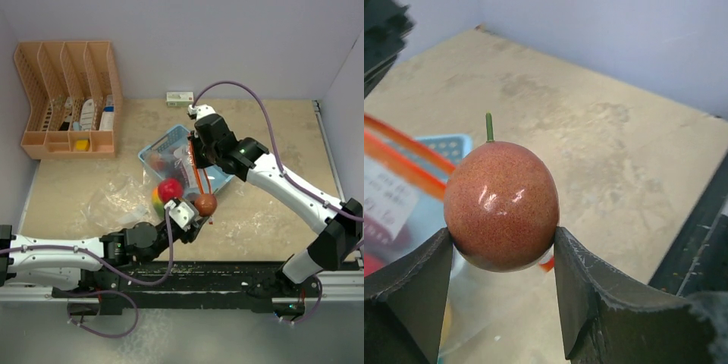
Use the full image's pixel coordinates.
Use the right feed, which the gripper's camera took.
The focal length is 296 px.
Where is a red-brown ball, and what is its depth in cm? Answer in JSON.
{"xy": [501, 205], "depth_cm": 12.3}
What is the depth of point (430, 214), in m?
0.407
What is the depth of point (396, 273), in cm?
8.7
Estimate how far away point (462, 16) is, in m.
0.792
